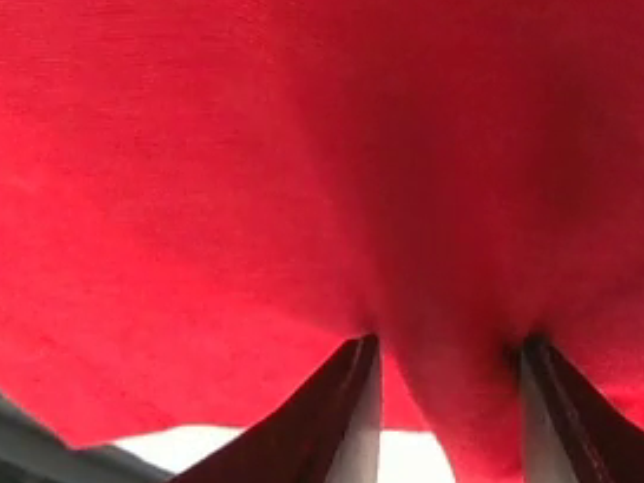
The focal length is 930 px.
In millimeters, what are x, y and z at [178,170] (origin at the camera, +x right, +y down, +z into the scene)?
(-19, -10, 131)

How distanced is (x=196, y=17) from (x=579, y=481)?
6.6 cm

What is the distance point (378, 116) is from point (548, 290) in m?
0.04

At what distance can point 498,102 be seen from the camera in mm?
106

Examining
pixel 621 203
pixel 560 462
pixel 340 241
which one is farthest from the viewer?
pixel 340 241

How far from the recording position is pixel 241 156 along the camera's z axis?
0.13m

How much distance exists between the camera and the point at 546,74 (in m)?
0.10

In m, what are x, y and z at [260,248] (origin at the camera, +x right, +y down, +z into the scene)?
(-0.009, 0.001, 0.140)

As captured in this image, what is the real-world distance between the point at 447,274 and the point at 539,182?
0.02 meters

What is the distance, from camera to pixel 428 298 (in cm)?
13.9

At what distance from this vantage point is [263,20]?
0.349ft

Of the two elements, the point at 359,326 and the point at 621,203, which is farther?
the point at 359,326

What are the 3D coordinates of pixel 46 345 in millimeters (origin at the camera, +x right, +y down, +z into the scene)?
(-54, 20, 192)

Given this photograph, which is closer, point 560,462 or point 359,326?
point 560,462

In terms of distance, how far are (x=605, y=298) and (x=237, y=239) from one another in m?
0.05

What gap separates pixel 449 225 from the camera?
125 millimetres

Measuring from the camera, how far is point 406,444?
205mm

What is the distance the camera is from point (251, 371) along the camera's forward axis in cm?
17.5

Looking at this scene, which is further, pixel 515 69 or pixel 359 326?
pixel 359 326

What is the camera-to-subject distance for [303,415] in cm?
10.7

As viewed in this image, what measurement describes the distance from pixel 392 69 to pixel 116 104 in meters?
0.04

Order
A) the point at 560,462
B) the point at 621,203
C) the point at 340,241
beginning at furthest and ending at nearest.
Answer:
the point at 340,241, the point at 621,203, the point at 560,462
